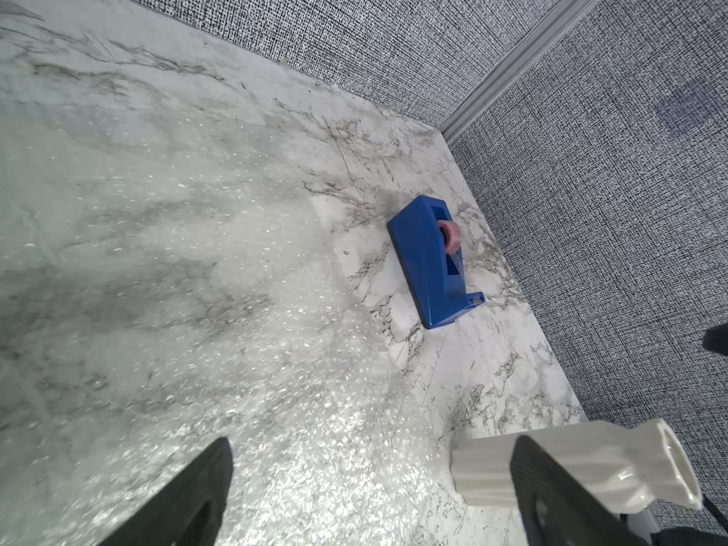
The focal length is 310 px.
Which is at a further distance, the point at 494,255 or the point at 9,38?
the point at 494,255

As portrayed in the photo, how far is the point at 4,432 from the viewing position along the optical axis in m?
0.143

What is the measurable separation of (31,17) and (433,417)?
1.535ft

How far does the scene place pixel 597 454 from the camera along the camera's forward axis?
8.77 inches

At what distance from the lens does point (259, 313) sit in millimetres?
248

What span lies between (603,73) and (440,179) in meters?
0.353

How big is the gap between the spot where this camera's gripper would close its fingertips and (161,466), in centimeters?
14.9

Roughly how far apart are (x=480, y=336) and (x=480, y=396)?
0.089 meters

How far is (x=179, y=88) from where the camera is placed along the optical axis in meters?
0.287

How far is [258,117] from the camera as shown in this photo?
339 millimetres

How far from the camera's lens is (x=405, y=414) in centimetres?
30.6

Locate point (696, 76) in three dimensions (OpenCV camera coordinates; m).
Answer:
(0.541, -0.301, 0.497)

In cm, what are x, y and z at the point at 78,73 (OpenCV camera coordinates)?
(-21.6, -14.1, 23.2)

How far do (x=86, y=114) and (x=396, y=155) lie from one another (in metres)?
0.408

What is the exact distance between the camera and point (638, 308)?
1.838 feet

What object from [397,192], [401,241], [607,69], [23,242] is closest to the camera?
[23,242]

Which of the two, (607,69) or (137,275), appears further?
(607,69)

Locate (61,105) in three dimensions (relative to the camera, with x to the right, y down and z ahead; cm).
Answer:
(-21.3, -11.0, 21.5)

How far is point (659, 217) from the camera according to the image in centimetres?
53.6

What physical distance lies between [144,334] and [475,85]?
0.746 metres

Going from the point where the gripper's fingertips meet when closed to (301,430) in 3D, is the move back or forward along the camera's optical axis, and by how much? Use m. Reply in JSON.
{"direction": "forward", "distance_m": 0.138}

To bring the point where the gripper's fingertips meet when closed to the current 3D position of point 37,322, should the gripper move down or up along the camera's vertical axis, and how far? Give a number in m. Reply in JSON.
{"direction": "up", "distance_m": 0.026}

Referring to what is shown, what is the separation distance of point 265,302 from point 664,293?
0.673m

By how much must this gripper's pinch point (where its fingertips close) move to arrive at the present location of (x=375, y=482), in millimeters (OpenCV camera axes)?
(9, 114, 160)

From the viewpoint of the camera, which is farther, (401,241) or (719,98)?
(719,98)

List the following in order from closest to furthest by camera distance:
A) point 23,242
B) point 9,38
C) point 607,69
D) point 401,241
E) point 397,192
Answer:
point 23,242 < point 9,38 < point 401,241 < point 397,192 < point 607,69

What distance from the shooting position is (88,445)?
158mm
